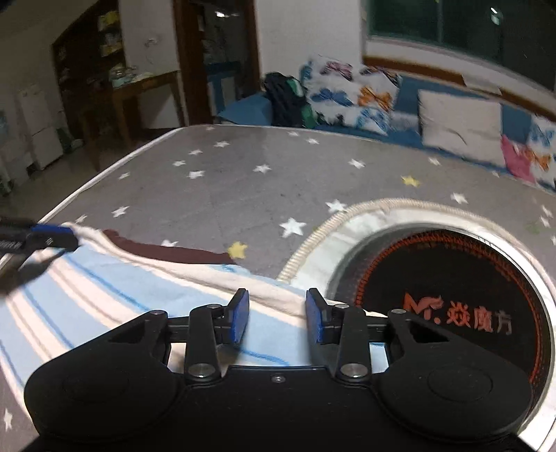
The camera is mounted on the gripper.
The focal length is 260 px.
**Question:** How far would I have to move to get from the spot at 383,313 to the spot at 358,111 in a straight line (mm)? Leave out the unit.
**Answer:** 1510

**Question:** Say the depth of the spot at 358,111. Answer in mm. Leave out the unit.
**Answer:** 1398

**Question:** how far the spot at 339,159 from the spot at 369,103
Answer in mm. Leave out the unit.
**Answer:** 1304

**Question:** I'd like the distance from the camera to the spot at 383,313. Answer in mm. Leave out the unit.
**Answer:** 176

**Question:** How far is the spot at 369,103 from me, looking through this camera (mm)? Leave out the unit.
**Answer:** 1384

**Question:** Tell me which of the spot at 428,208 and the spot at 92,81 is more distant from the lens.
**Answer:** spot at 92,81

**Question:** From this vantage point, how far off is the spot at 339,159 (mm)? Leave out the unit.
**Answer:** 372

